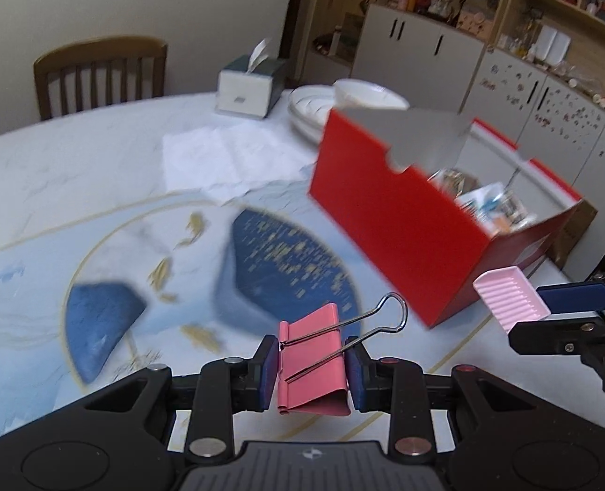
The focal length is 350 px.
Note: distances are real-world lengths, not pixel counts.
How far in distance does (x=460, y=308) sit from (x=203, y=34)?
3.973ft

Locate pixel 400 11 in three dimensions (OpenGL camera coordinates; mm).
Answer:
(658, 1622, -1960)

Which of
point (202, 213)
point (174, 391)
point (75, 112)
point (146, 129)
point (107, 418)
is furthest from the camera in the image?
point (75, 112)

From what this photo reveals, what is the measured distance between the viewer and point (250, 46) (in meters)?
1.185

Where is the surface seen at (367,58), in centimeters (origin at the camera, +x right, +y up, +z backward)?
(47.5, 140.0, -232.4)

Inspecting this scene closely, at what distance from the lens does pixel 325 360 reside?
13.7cm

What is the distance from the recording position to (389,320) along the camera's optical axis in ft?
0.943

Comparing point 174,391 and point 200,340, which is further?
point 200,340

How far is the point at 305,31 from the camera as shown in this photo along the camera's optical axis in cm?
272.1

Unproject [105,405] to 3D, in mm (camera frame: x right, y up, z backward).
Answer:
(-51, -41, -73)

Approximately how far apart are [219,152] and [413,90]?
208.8 centimetres

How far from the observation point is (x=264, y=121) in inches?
20.95

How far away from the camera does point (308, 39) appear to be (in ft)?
9.090

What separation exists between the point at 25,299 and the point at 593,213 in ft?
6.589

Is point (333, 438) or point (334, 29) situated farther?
point (334, 29)

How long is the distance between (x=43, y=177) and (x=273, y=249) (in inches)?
12.09

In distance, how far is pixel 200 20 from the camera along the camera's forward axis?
100.3 cm

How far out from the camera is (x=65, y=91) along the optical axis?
872 mm

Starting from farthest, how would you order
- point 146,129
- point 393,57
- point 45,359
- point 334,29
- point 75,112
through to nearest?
point 334,29
point 393,57
point 75,112
point 146,129
point 45,359

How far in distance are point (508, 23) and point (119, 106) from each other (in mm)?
2114

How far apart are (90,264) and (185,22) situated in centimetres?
108.0

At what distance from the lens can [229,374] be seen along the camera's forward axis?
0.317 ft
